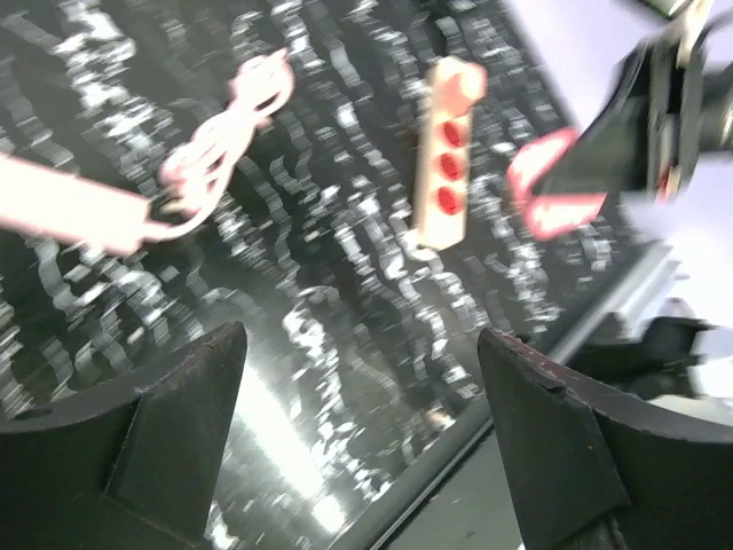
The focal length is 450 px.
Q1. How far do I need to slide sideways to line up with the pink adapter at (x=64, y=206)? Roughly is fine. Use a full sentence.
A1. The left/right displacement of the pink adapter at (x=64, y=206) relative to the tool tip is 9 inches left.

Q2. How much reach is still needed along the approach axis to get level with the pink adapter at (x=64, y=206)? Roughly is fine. Use a full sentence.
A2. Counting only the direction the gripper points, the pink adapter at (x=64, y=206) is ahead of the jaw tips by 7 inches.

